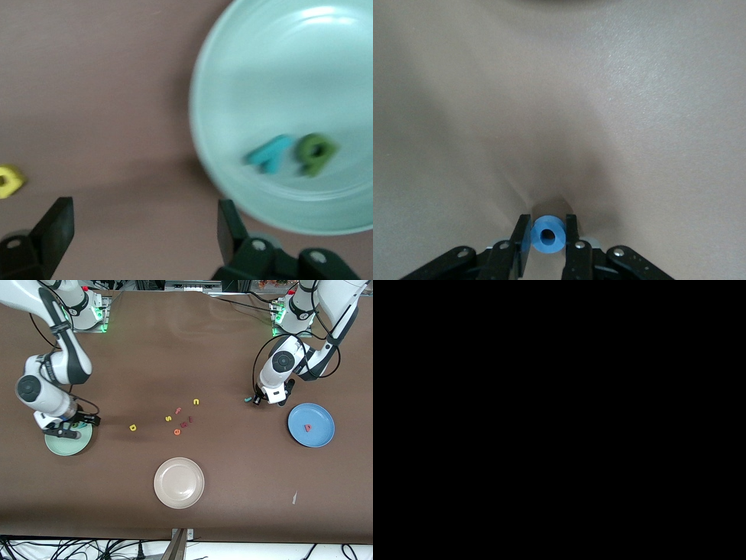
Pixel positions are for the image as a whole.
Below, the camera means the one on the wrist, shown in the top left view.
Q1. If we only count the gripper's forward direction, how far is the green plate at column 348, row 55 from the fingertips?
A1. 59mm

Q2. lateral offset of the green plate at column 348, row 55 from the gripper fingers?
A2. 144mm to the right

